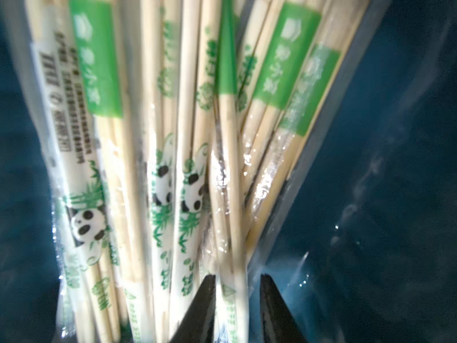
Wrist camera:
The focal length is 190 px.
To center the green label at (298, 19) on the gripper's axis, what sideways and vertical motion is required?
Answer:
Go 18 mm right and 100 mm up.
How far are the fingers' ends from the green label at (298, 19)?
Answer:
The green label at (298, 19) is 102 mm away.
